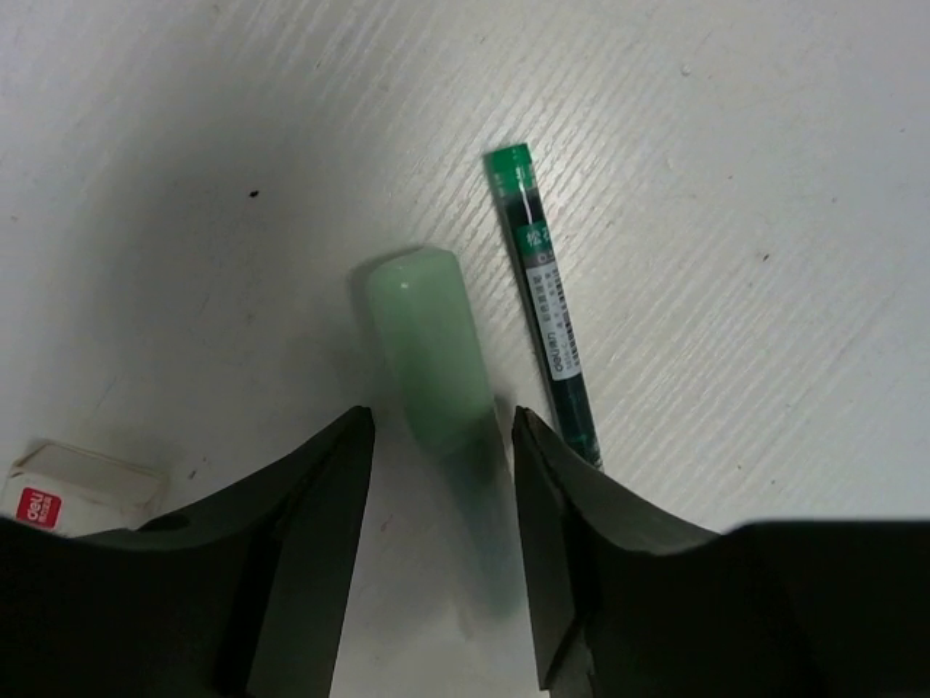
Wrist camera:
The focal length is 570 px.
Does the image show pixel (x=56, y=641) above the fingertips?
no
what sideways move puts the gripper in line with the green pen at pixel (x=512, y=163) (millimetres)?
right 17 millimetres
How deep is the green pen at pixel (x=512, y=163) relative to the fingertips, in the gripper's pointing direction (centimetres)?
3.9 centimetres
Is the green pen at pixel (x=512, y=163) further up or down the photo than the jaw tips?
up
